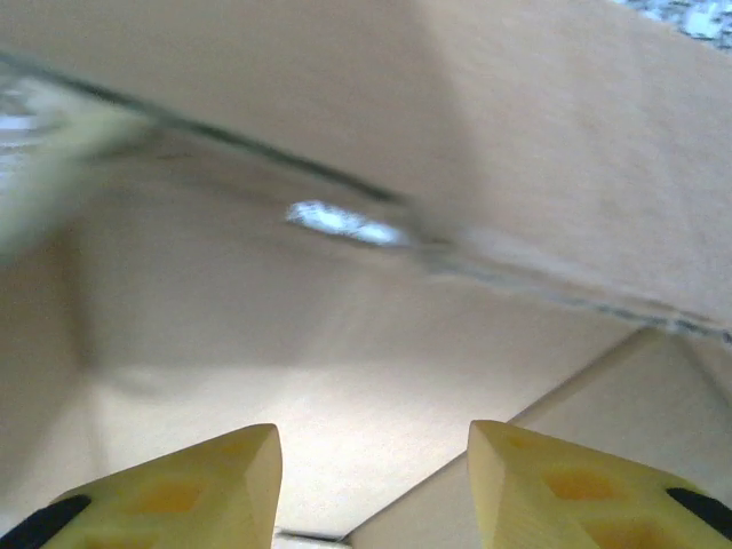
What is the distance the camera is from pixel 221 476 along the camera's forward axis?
6.9 centimetres

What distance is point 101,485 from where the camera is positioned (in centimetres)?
6.7

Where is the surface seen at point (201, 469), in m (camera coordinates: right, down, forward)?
(-0.027, 0.032, 0.072)

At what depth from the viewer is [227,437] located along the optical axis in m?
0.08

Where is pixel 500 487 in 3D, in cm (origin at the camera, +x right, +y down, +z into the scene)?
(2.2, 3.5, 7.3)

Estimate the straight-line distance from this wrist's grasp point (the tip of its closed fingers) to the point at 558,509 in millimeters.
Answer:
42

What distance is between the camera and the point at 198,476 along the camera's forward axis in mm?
71

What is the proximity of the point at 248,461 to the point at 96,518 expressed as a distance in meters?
0.02

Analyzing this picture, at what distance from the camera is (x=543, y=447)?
7.6 cm

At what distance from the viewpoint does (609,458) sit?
0.07 meters

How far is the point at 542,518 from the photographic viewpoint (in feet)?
0.19

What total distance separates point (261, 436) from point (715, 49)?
0.460 ft

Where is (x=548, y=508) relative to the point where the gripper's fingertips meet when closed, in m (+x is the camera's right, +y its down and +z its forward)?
(0.023, -0.004, -0.034)

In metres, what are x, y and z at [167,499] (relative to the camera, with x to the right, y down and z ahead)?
(-0.033, 0.036, 0.071)

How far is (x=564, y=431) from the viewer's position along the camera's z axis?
0.534ft

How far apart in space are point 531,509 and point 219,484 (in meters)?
0.05

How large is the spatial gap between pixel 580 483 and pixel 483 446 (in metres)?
0.02

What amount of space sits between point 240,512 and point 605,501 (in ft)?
0.18

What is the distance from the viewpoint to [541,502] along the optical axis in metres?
0.06

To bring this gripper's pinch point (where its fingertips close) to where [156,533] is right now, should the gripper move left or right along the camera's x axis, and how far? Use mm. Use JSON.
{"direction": "left", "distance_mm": 29}
